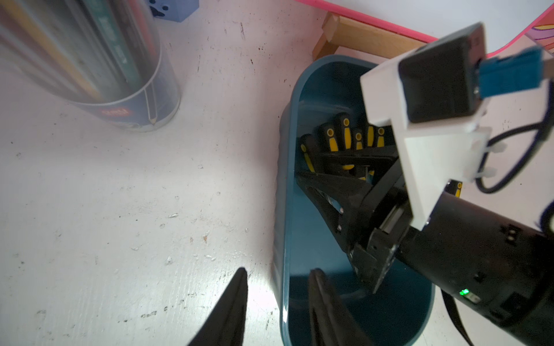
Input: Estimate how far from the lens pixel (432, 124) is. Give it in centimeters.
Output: 9.7cm
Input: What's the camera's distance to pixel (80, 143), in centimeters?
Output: 15.4cm
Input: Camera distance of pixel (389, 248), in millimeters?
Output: 119mm
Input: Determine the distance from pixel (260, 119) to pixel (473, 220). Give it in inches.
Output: 7.1in
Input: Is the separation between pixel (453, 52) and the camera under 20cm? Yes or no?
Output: yes
